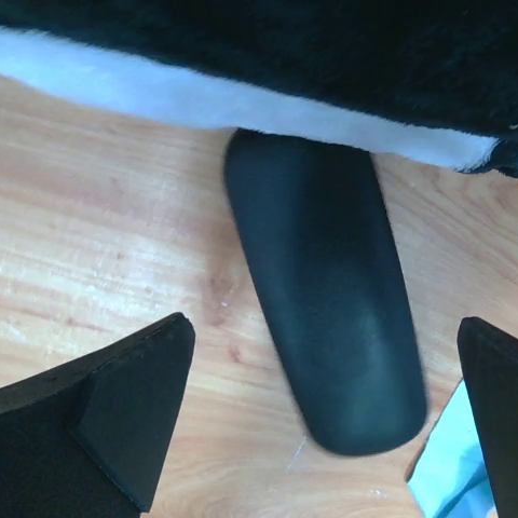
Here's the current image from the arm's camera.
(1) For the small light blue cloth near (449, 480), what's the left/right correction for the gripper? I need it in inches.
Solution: right 2.8 inches
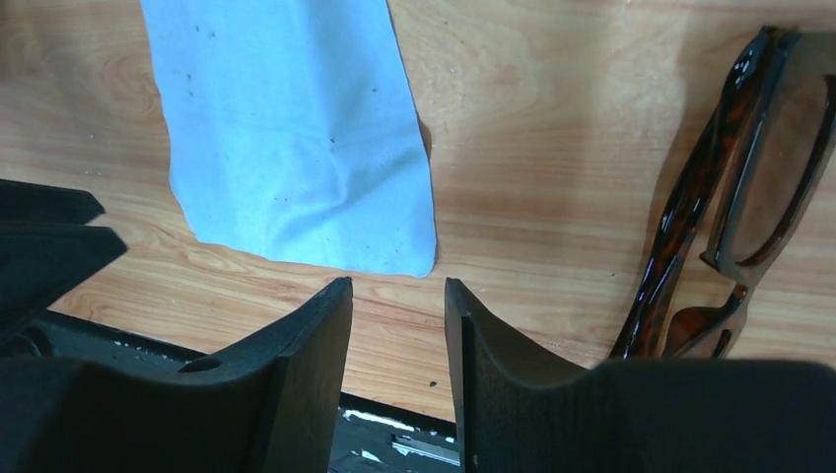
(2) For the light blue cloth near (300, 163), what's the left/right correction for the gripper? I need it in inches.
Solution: left 1.7 inches
